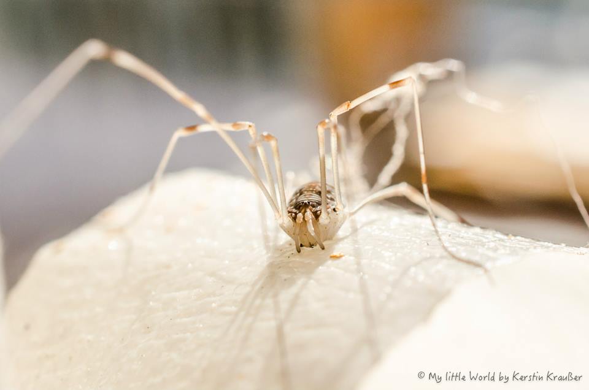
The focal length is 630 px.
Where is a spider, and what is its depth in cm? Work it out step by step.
Location: (313, 197)
Edges: (18, 105), (423, 164)
Apparent size = sqrt((423 - 18)**2 + (164 - 105)**2) = 409 px
Real size ~ 2.9 cm
Distance from the camera = focal length * real size / apparent size = 630 * 2.9 / 409 = 4.5 cm
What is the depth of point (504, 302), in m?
0.037
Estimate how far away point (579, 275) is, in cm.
3.8
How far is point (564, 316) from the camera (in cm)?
3.8
